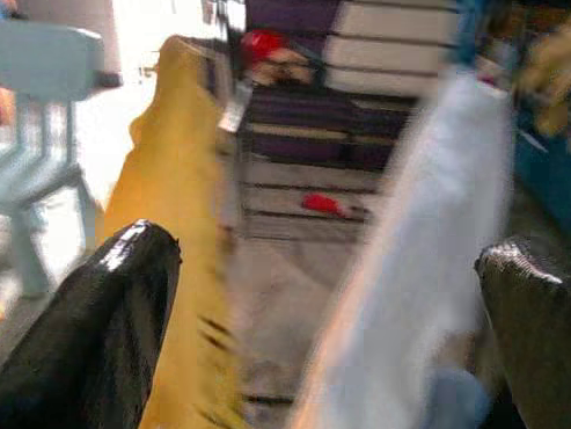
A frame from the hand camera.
<question>What depth would a depth sensor at the camera report for the spot at pixel (514, 292) in centimetres?</question>
<answer>I'd say 8.5 cm.</answer>
<question>Measure how far the spot at pixel (51, 332) and the spot at pixel (484, 291) are from each other. (in centimetres)</question>
<answer>My estimate is 8.3 cm.</answer>
<question>What is the depth value of the spot at pixel (124, 351) in centimetres?</question>
<answer>The depth is 7.2 cm.</answer>
<question>I'd like to know the distance between the spot at pixel (514, 292) and the spot at pixel (51, 313). (in centimetres)</question>
<answer>About 7.7 cm.</answer>
